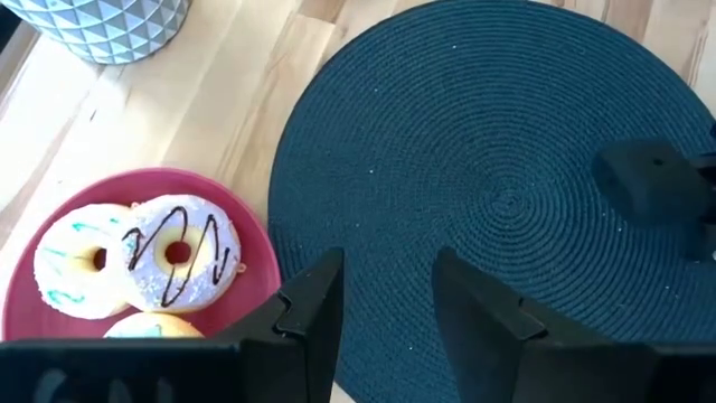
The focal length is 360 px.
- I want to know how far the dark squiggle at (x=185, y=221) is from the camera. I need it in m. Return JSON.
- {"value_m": 0.253}
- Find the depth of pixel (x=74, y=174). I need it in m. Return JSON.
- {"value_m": 0.302}
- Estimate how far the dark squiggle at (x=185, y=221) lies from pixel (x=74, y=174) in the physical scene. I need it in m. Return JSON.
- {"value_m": 0.133}
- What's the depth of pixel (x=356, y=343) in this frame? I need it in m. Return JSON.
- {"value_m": 0.270}
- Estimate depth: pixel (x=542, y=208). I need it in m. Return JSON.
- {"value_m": 0.290}
